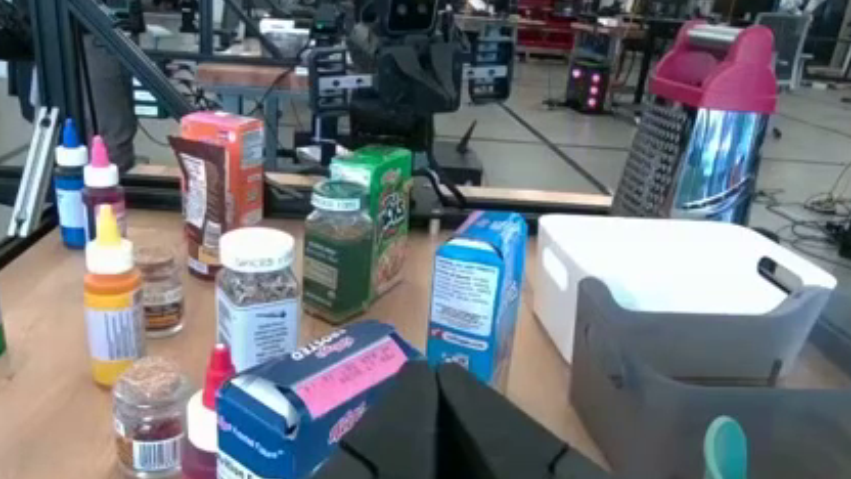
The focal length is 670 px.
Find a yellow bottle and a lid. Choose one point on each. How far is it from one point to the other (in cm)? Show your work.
Yellow bottle: pixel (113, 283), depth: about 40.4 cm
Lid: pixel (258, 248), depth: about 39.0 cm
Gap across the image: about 9.3 cm
Depth gap = 40.4 - 39.0 = 1.4 cm
Straight-line distance = sqrt(gap across the image^2 + depth gap^2) = sqrt(9.3^2 + 1.4^2) = 9.4 cm
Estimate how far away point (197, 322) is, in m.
0.526
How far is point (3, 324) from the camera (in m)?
0.500
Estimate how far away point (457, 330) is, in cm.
38.3
